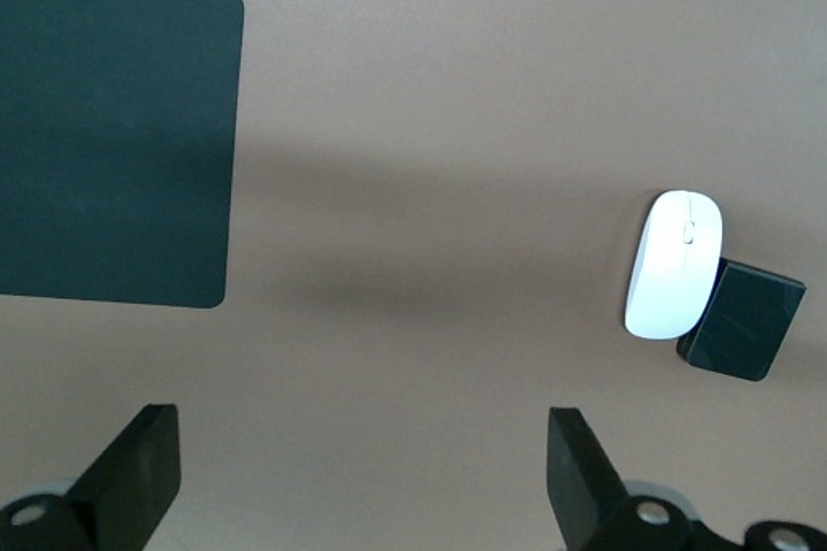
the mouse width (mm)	58
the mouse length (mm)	110
